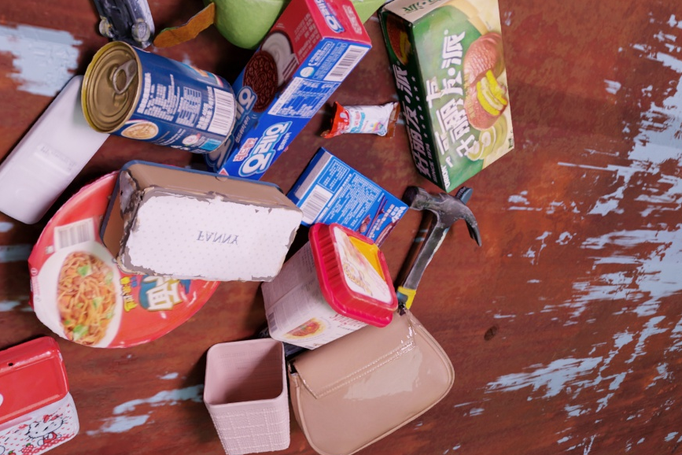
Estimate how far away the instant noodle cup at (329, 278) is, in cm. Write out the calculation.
Endpoints: (261, 291), (395, 291)
True size ≈ 15.2 cm
Size in the image = 395 − 261 = 134 px
Focal length ≈ 720 px
Depth = focal length × true size ÷ size in the image = 720 × 15.2 ÷ 134 = 81.7 cm
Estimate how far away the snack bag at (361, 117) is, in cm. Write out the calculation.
Endpoints: (321, 135), (399, 104)
True size ≈ 9.4 cm
Size in the image = √((399 − 321)² + (135 − 104)²) = 84 px
Depth = focal length × true size ÷ size in the image = 720 × 9.4 ÷ 84 = 80.6 cm
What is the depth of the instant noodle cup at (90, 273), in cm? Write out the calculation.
Endpoints: (62, 205), (174, 329)
True size ≈ 15.8 cm
Size in the image = √((174 − 62)² + (329 − 205)²) = 167 px
Depth = focal length × true size ÷ size in the image = 720 × 15.8 ÷ 167 = 68.1 cm
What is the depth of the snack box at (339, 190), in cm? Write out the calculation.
Endpoints: (299, 176), (388, 235)
True size ≈ 12.5 cm
Size in the image = √((388 − 299)² + (235 − 176)²) = 107 px
Depth = focal length × true size ÷ size in the image = 720 × 12.5 ÷ 107 = 84.1 cm
